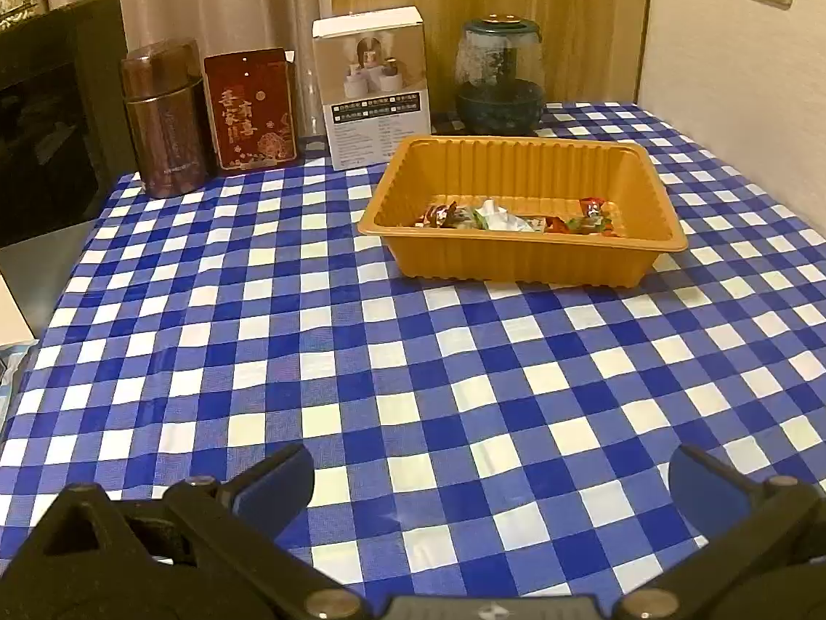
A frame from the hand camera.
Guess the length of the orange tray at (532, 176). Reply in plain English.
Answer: Maybe 10.8 inches.
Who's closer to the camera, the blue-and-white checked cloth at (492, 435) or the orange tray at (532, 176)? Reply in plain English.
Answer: The blue-and-white checked cloth.
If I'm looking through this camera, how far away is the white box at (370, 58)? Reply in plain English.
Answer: Estimated at 23.1 inches.
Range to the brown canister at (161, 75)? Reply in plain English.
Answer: The brown canister at (161, 75) sits about 20.9 inches away.
